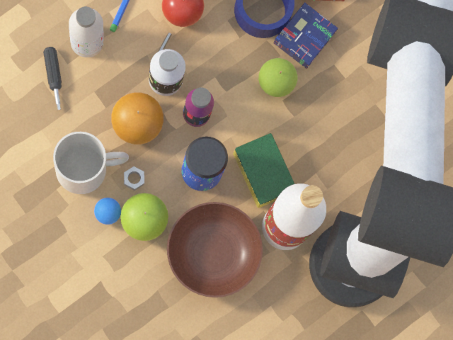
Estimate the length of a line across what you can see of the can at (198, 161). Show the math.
True size ≈ 6.4 cm
Edges: (185, 155), (223, 172)
Size in the image = sqrt((223 - 185)^2 + (172 - 155)^2) = 42 px
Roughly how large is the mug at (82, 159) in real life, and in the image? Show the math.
True size ≈ 9.0 cm
Edges: (59, 182), (100, 143)
Size in the image = sqrt((100 - 59)^2 + (182 - 143)^2) = 57 px
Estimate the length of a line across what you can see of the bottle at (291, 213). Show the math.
True size ≈ 7.3 cm
Edges: (276, 198), (311, 233)
Size in the image = sqrt((311 - 276)^2 + (233 - 198)^2) = 49 px
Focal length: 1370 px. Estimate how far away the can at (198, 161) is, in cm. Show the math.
Depth = focal length * true size / size in the image = 1370 * 6.4 / 42 = 208.8 cm
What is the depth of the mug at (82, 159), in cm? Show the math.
Depth = focal length * true size / size in the image = 1370 * 9.0 / 57 = 216.3 cm
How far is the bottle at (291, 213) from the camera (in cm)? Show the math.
Depth = focal length * true size / size in the image = 1370 * 7.3 / 49 = 204.1 cm
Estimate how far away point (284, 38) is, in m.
2.26
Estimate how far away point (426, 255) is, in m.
1.77
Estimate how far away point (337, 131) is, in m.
2.27
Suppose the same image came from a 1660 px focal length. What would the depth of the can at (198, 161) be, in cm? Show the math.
Depth = focal length * true size / size in the image = 1660 * 6.4 / 42 = 253.0 cm
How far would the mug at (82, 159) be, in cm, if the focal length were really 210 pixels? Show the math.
Depth = focal length * true size / size in the image = 210 * 9.0 / 57 = 33.2 cm
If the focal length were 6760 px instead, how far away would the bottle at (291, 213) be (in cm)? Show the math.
Depth = focal length * true size / size in the image = 6760 * 7.3 / 49 = 1007.1 cm
